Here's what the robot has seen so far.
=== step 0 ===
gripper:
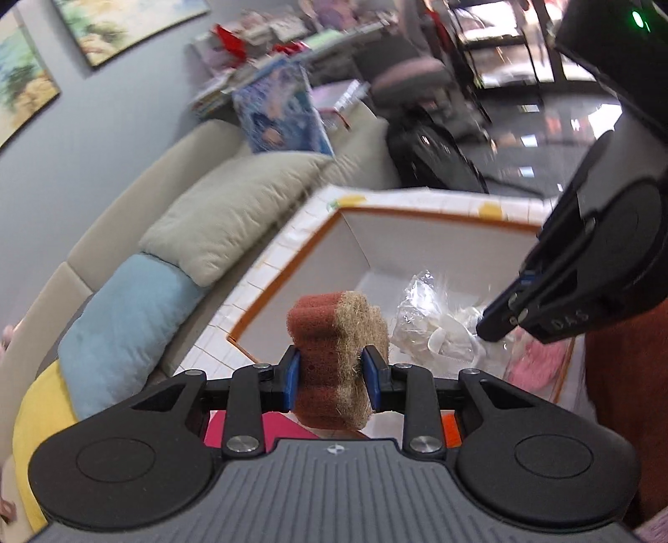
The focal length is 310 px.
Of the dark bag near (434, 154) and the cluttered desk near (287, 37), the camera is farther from the cluttered desk.
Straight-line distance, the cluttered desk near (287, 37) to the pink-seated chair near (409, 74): 754 mm.
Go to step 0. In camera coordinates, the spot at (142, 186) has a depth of 1091 mm.
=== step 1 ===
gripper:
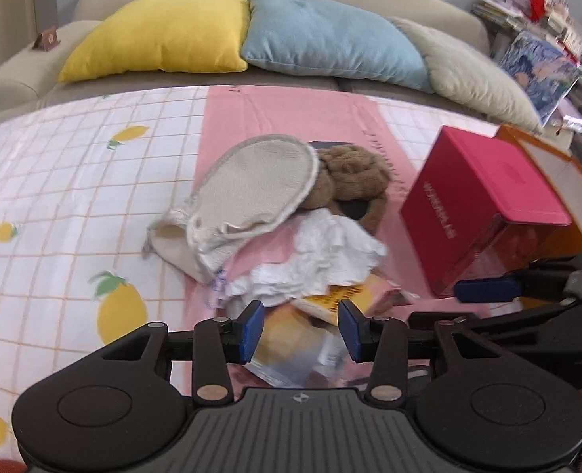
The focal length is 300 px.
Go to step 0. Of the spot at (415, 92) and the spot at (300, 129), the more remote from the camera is the spot at (415, 92).
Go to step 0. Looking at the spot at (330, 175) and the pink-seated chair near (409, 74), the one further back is the pink-seated chair near (409, 74).
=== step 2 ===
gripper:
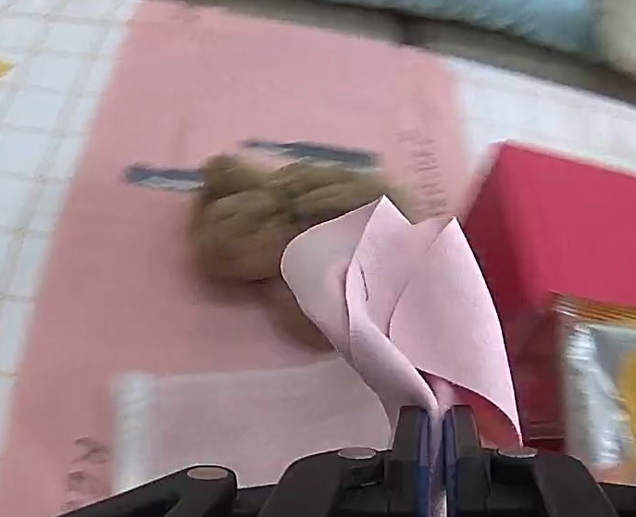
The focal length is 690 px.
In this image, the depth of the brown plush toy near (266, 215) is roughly 371 mm.
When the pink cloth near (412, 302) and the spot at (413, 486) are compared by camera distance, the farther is the pink cloth near (412, 302).
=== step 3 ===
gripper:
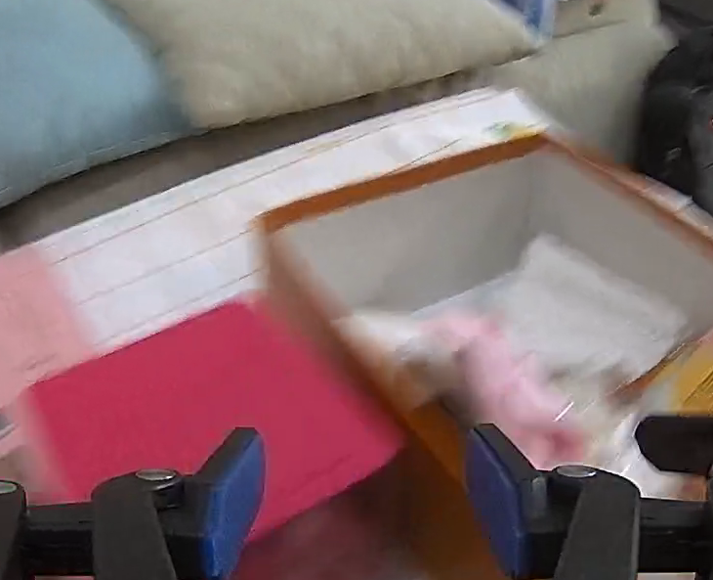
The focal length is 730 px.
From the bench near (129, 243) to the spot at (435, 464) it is 382 mm.
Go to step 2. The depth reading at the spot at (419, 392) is 153 mm.
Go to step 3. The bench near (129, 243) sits 570 mm from the camera.
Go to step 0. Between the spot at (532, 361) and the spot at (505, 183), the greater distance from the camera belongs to the spot at (505, 183).
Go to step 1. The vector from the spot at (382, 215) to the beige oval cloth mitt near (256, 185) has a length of 130 mm.
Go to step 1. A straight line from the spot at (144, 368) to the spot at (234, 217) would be 177 mm long.
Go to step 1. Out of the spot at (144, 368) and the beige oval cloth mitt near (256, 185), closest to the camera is the spot at (144, 368).
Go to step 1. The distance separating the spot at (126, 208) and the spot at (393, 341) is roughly 292 mm.
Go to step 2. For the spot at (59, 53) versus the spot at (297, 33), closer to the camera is the spot at (59, 53).
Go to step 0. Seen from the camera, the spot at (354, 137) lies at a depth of 917 mm.
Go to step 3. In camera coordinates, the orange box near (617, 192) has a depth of 430 mm.
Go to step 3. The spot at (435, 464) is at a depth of 271 mm.
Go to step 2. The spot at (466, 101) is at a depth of 592 mm.
